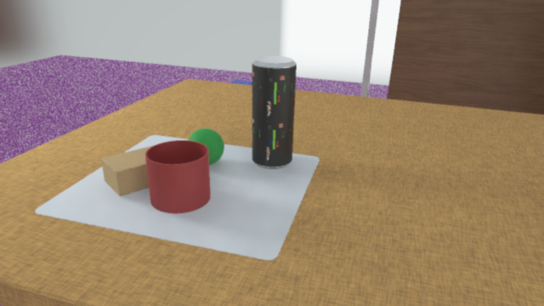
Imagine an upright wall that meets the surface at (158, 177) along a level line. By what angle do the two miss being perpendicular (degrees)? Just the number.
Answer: 90
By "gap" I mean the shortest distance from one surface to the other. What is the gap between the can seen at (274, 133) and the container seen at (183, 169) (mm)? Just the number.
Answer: 82
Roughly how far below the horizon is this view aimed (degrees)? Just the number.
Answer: 24
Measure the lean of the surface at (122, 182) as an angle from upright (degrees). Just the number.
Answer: 0
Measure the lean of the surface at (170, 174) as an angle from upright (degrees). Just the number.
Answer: 0
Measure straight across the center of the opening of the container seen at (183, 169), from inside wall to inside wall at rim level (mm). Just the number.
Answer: 61
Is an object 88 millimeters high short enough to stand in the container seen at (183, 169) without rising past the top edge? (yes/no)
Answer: no
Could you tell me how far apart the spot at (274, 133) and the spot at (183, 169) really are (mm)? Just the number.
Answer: 136
